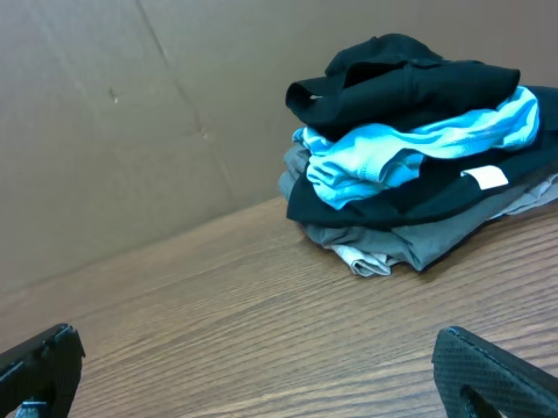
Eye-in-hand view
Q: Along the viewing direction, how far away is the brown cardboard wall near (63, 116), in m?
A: 0.574
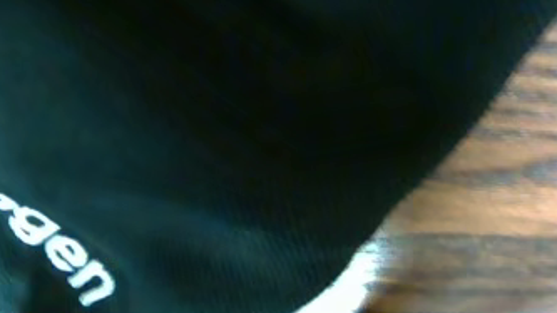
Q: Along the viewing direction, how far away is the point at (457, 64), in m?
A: 0.070
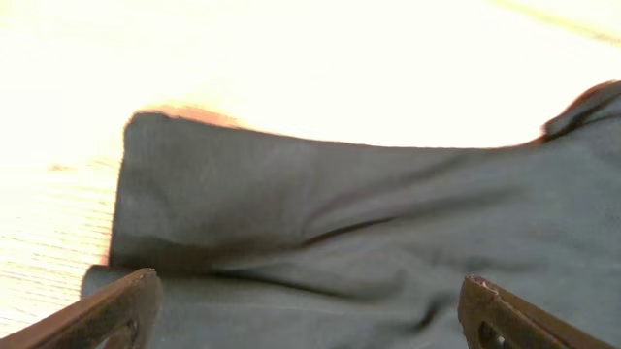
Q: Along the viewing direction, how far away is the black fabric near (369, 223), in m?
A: 0.289
